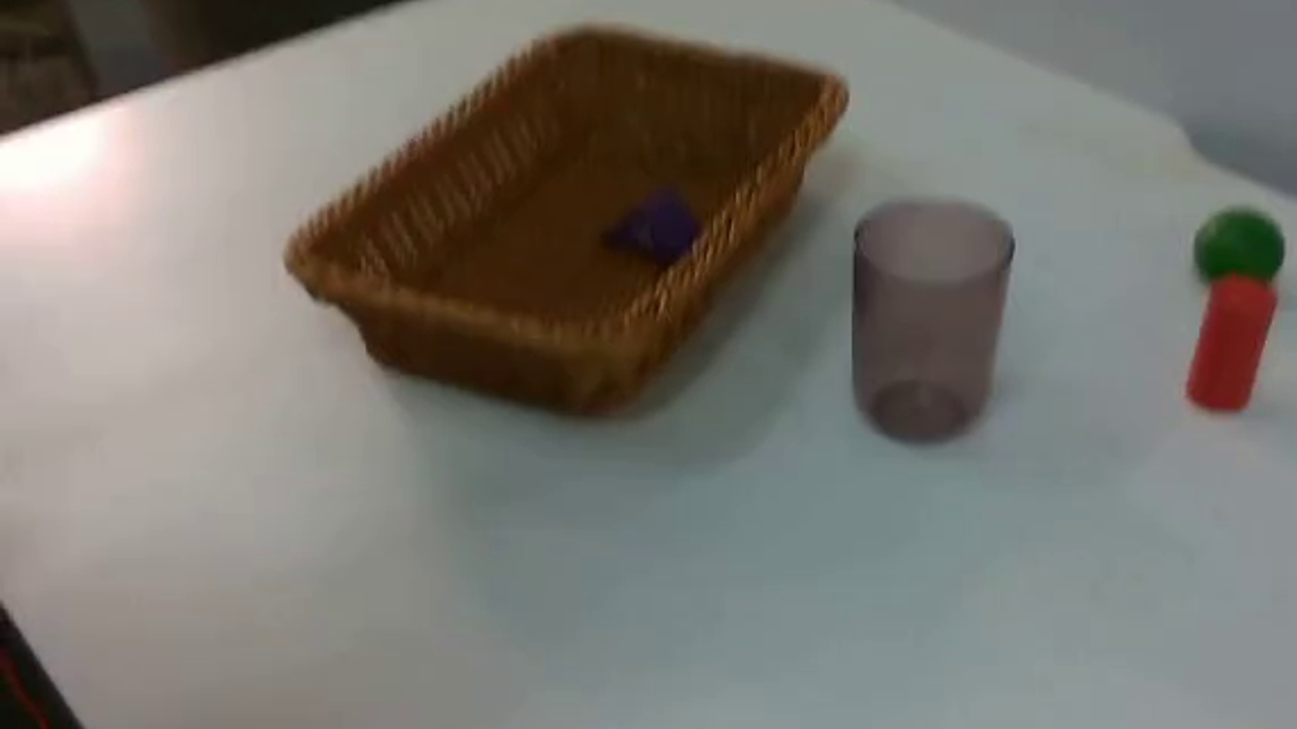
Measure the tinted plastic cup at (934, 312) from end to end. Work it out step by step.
Real size ~ 10.8 cm
Edges: (934, 200), (934, 439)
Size in pixels = 439 - 200 = 239 px
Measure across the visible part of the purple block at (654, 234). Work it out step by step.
Real size ~ 3.9 cm
Edges: (634, 253), (686, 206)
Size in pixels = sqrt((686 - 634)**2 + (253 - 206)**2) = 70 px
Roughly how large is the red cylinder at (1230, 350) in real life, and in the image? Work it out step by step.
Real size ~ 6.4 cm
Edges: (1215, 409), (1249, 277)
Size in pixels = sqrt((1249 - 1215)**2 + (409 - 277)**2) = 136 px
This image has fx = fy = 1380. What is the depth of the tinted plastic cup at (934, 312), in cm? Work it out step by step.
Distance = focal length * real size / size in pixels = 1380 * 10.8 / 239 = 62.4 cm
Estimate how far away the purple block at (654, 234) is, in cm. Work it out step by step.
Distance = focal length * real size / size in pixels = 1380 * 3.9 / 70 = 76.9 cm
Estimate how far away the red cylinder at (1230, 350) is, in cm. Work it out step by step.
Distance = focal length * real size / size in pixels = 1380 * 6.4 / 136 = 64.9 cm
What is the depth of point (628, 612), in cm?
56.8
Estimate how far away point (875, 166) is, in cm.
84.3
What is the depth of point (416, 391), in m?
0.683
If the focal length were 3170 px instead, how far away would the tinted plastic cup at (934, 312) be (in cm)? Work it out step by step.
Distance = focal length * real size / size in pixels = 3170 * 10.8 / 239 = 143.2 cm
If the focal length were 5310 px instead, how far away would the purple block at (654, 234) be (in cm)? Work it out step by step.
Distance = focal length * real size / size in pixels = 5310 * 3.9 / 70 = 295.8 cm
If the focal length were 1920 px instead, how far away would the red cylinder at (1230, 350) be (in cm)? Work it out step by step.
Distance = focal length * real size / size in pixels = 1920 * 6.4 / 136 = 90.4 cm
